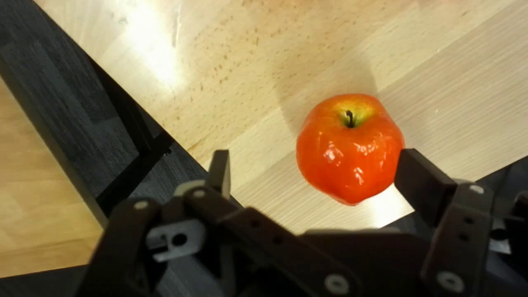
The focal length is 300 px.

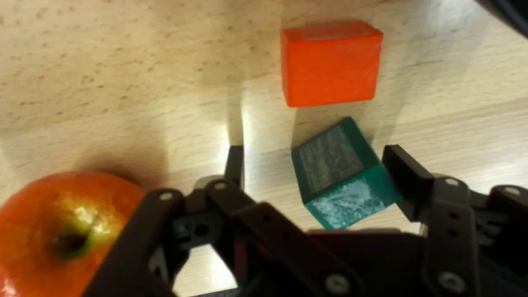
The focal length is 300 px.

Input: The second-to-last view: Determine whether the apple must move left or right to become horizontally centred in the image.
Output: left
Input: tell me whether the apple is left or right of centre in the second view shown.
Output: left
